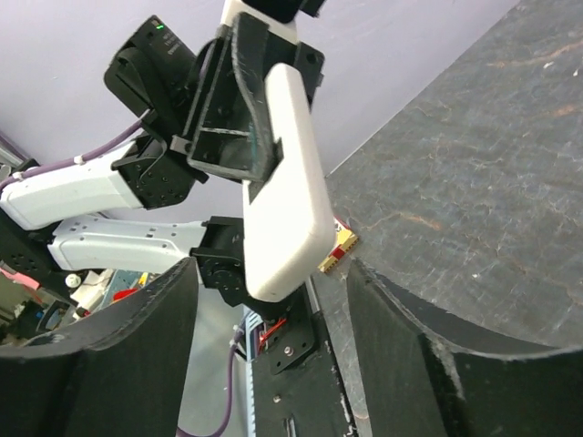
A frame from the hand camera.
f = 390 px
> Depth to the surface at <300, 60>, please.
Approximately 25.3 cm.
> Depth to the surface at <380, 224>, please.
Approximately 50.2 cm.
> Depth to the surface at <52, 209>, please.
Approximately 42.1 cm.
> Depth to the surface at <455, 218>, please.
Approximately 41.8 cm.
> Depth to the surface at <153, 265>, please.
Approximately 46.4 cm.
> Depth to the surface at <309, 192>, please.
Approximately 15.7 cm.
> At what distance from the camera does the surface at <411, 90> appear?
Approximately 72.0 cm.
